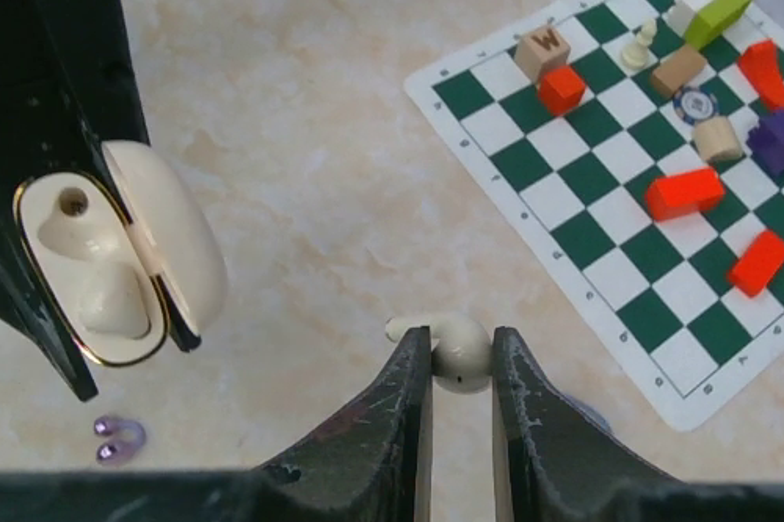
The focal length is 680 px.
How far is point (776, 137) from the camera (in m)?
0.529
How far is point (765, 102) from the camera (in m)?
0.577
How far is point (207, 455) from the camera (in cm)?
40.0
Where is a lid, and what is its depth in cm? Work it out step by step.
Pixel: (173, 237)
Opposite edges: (124, 141), (213, 319)
Apparent size = √((213 − 124)² + (319 − 141)²) = 199 px
Real size ≈ 5.0 cm
Distance = focal length × real size / apparent size = 680 × 5.0 / 199 = 17.1 cm
